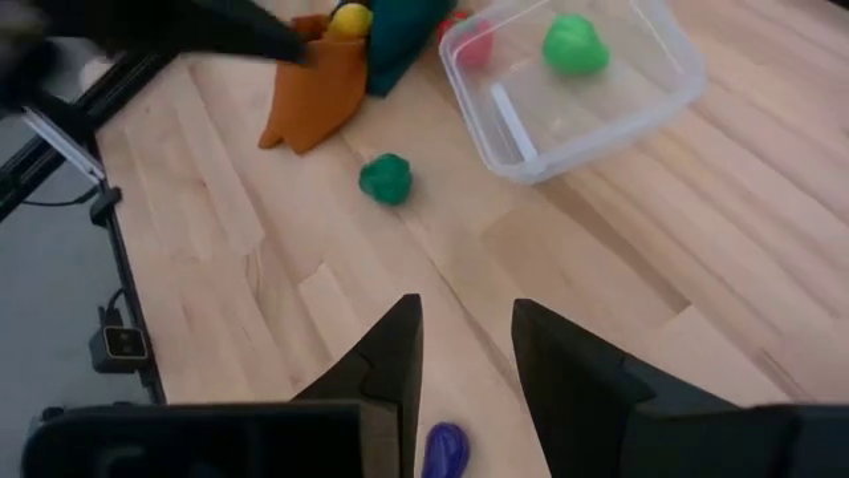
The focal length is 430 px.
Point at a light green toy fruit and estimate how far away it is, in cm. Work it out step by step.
Position in the image: (576, 53)
Edge pixels: (543, 45), (605, 45)
Size in pixels = 605 − 543 = 62 px
Actual size ≈ 5.5 cm
Depth = focal length × actual size / size in pixels = 430 × 5.5 / 62 = 38.1 cm
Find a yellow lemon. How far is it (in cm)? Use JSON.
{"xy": [346, 27], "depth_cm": 50.8}
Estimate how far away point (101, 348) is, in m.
0.462
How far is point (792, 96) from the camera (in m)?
0.341
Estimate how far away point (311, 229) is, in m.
0.479
